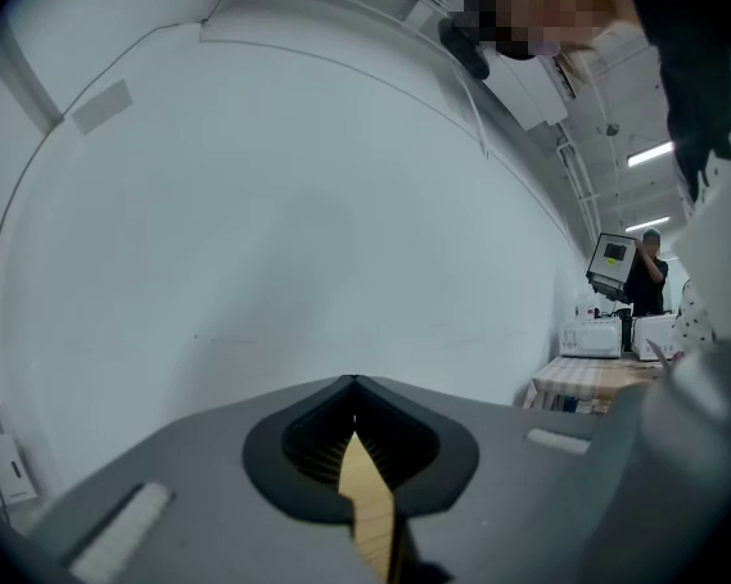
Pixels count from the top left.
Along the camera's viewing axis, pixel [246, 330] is 36 centimeters out.
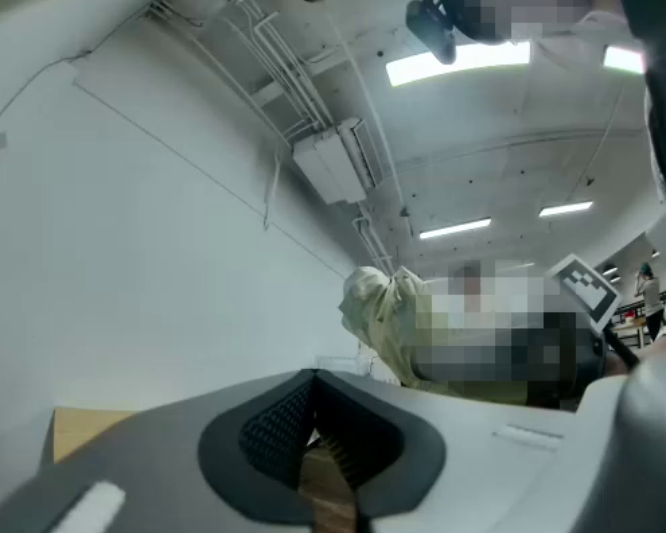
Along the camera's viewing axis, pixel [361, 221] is 291 centimeters out.
